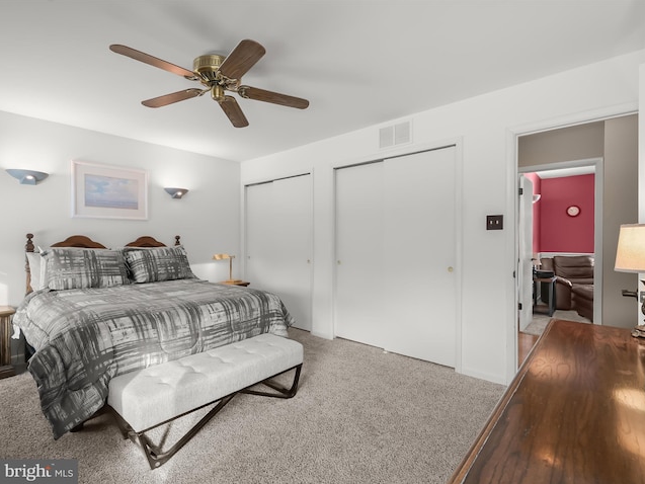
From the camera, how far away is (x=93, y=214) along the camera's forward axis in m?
3.61

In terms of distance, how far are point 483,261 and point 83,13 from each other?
317cm

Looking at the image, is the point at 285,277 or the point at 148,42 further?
the point at 285,277

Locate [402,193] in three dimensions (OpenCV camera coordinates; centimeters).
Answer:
(81, -48, 325)

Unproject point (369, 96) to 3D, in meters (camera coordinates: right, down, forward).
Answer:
(0.40, -1.25, 2.76)

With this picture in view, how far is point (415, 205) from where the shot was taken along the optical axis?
316 centimetres

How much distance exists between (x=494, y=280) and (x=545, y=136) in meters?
2.05

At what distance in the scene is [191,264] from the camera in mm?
4488

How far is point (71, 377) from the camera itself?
5.87ft

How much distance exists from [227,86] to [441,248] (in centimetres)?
223

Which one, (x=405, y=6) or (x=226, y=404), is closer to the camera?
(x=405, y=6)

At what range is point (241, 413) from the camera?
2.19 meters

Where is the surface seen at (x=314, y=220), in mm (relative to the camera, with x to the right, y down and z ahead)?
(-100, -273, 4035)

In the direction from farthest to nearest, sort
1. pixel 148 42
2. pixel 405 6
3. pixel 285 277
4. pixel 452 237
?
pixel 285 277 > pixel 452 237 > pixel 148 42 > pixel 405 6

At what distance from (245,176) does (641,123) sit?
4379 millimetres

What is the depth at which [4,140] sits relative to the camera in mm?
3070

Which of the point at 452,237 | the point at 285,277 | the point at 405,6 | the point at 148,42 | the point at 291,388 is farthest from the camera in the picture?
the point at 285,277

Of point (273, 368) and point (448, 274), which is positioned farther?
point (448, 274)

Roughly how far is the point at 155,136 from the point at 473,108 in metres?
3.44

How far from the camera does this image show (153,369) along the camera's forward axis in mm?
1982

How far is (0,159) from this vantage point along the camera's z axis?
305cm

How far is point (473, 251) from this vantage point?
2.79 metres

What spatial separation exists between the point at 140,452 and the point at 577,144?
4.66 metres
